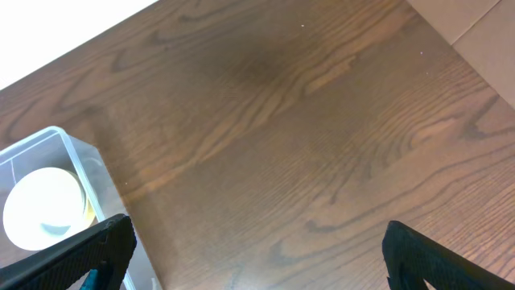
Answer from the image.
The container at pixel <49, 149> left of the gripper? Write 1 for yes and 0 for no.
1
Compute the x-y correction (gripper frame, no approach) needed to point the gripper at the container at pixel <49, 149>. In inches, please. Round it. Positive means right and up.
(-13, -4)
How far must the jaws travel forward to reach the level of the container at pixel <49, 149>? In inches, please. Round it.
11
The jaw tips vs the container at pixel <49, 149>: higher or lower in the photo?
lower
